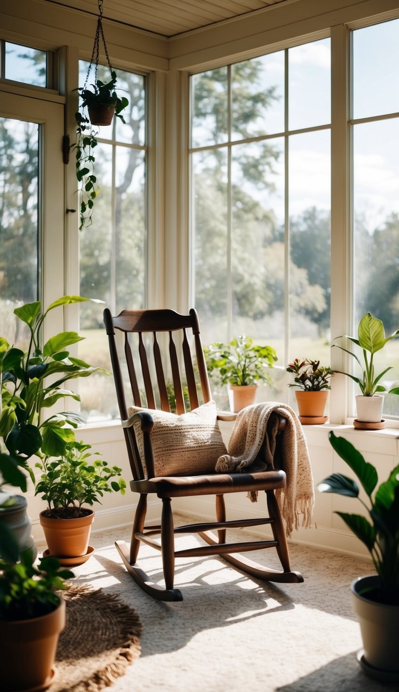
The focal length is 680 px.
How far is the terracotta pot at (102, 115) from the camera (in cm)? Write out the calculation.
Opposite edges: (87, 112), (114, 112)
Actual size ≈ 13.6 cm
Size in pixels = 114 - 87 = 27 px
Distance = focal length · actual size / size in pixels = 680 · 13.6 / 27 = 342.5 cm
